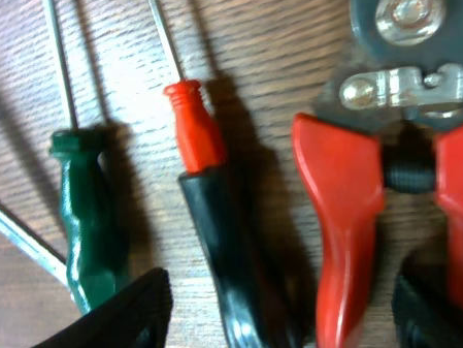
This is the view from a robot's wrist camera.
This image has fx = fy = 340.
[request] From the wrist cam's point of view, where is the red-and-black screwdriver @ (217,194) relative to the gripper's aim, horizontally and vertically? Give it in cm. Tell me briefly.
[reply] Move 1.6 centimeters left and 2.8 centimeters up.
